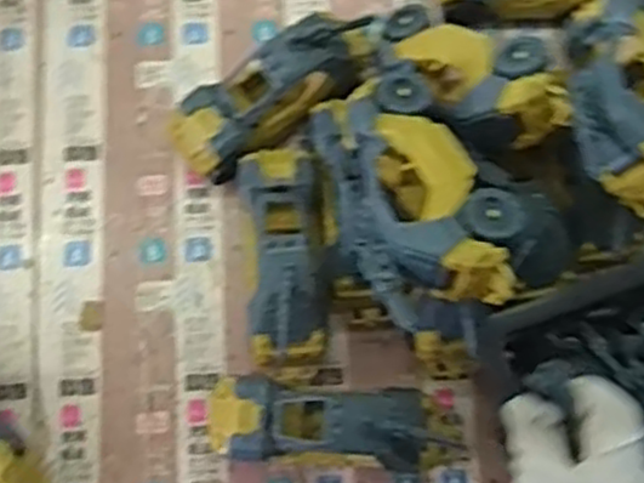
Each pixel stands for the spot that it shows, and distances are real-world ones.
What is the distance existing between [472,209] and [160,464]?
30.2cm

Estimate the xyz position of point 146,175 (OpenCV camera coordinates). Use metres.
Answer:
(-0.144, -0.054, 0.688)

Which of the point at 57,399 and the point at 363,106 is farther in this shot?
the point at 57,399

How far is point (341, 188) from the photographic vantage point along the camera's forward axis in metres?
0.619

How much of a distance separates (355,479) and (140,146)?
0.318 meters

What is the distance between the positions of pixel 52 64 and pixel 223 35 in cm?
14.5

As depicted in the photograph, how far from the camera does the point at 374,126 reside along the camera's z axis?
1.882ft

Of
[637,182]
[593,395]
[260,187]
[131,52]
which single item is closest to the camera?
[593,395]

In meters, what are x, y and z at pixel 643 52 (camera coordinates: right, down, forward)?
(0.218, -0.128, 0.581)

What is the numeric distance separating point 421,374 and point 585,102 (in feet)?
0.795

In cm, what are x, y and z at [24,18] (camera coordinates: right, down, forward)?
(-25.3, -18.9, 71.7)

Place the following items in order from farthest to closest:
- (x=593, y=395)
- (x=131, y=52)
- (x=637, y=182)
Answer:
(x=131, y=52) → (x=637, y=182) → (x=593, y=395)

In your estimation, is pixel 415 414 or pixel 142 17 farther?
pixel 142 17

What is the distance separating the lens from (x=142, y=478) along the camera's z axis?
2.057ft

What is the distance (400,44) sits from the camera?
2.156ft

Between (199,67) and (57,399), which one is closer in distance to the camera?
(57,399)

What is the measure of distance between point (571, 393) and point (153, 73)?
1.472 ft

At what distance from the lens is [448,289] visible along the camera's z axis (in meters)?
0.549

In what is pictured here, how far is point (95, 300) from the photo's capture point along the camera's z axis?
25.91 inches

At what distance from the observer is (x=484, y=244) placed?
1.718ft

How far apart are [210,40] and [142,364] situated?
0.919 feet

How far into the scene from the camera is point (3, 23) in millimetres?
714

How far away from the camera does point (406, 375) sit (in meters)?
0.662
